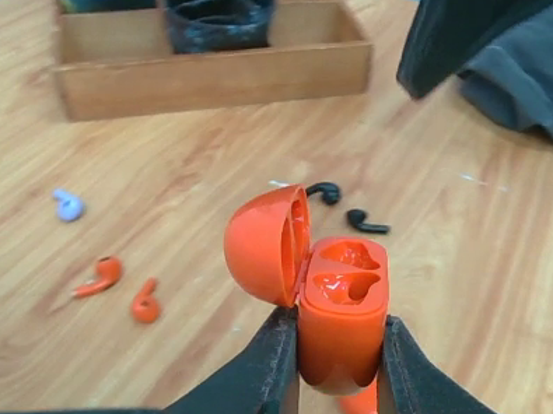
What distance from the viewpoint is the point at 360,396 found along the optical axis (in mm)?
272

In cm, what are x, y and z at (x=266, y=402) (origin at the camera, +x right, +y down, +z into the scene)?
(-0.2, 3.2, 8.8)

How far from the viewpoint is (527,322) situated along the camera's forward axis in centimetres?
32.5

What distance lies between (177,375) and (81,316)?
72mm

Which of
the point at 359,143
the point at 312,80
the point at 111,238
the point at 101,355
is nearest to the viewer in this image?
the point at 101,355

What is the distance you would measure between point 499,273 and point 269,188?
0.177 metres

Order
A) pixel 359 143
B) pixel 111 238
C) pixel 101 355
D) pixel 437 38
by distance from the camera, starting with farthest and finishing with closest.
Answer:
pixel 359 143 → pixel 111 238 → pixel 101 355 → pixel 437 38

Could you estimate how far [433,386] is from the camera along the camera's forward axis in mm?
87

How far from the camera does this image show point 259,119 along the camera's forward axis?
0.482m

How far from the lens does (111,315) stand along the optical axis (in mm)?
334

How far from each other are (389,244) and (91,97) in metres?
0.266

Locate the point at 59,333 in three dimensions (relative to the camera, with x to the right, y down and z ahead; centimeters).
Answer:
(-12.4, 7.3, 32.5)

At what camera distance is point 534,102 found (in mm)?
450

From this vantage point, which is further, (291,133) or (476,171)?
(291,133)

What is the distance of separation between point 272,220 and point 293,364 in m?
0.033

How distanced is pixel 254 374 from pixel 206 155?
35.8cm

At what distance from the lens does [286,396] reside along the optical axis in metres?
0.104

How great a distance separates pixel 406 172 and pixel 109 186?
0.738 ft

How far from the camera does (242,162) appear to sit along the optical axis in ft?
1.438

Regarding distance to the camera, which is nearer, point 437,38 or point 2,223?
point 437,38

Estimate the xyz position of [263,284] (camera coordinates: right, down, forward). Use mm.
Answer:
(-3, 18, 123)

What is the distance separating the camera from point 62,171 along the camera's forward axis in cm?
43.0

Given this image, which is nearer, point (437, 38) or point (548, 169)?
point (437, 38)
